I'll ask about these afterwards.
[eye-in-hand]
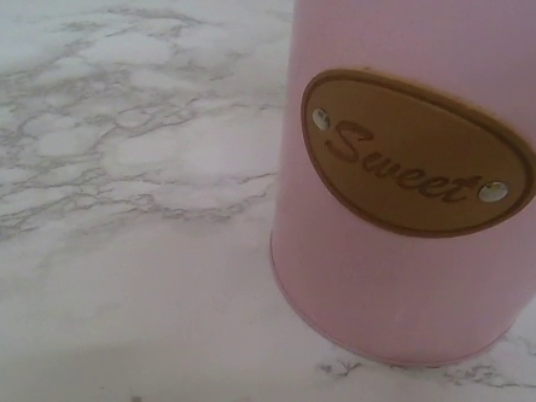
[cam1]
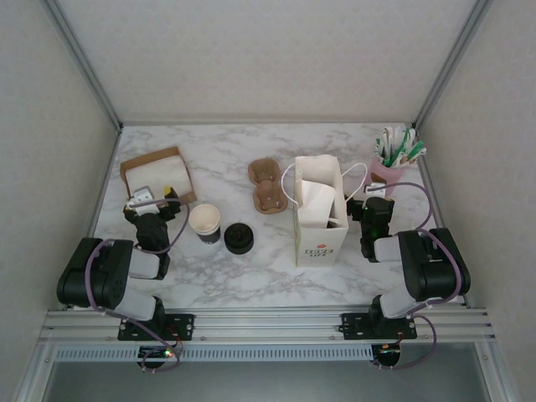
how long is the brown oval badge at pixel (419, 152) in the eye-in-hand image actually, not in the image Around 5.8 cm, longest side.
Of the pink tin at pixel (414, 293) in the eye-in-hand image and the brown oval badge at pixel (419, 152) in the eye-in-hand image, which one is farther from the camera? The pink tin is the farther one.
